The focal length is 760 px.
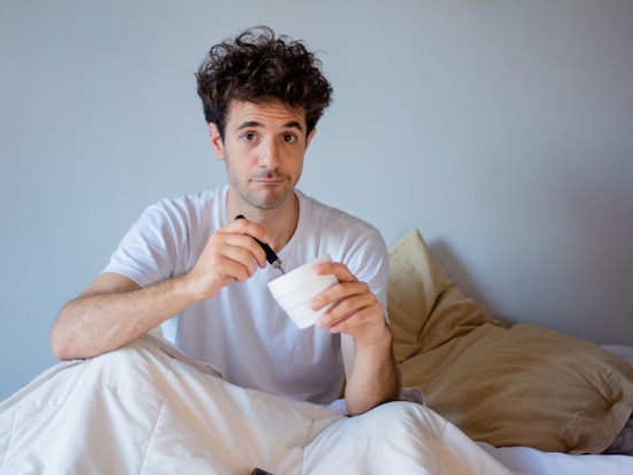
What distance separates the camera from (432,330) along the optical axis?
81.3 inches

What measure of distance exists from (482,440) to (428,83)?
3.24 ft

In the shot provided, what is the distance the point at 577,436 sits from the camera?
1.64m

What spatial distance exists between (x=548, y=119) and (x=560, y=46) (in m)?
0.20

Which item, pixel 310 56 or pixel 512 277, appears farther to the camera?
pixel 512 277

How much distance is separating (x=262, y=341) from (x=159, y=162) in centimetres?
78

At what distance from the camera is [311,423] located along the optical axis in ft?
4.52

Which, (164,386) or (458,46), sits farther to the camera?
(458,46)

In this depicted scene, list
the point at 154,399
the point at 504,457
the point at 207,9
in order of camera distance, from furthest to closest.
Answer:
the point at 207,9 > the point at 504,457 > the point at 154,399

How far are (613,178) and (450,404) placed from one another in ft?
2.71

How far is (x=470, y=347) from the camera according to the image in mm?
1953

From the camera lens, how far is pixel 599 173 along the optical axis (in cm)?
209

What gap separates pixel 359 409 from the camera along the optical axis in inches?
58.0

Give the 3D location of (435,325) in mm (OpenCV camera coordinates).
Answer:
(324, 239, 2066)

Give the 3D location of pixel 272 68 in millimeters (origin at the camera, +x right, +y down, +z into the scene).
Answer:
(-87, -335, 1511)

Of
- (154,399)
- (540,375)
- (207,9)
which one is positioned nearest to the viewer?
(154,399)

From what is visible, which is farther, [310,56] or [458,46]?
[458,46]

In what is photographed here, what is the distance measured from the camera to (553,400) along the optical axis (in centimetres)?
170

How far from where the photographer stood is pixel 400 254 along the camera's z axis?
2.14 metres

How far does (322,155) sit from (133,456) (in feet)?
3.88

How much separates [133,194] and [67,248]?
9.7 inches

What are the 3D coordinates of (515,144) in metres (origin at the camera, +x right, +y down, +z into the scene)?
(0.55, -0.26, 2.11)

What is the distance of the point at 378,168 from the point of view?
216cm
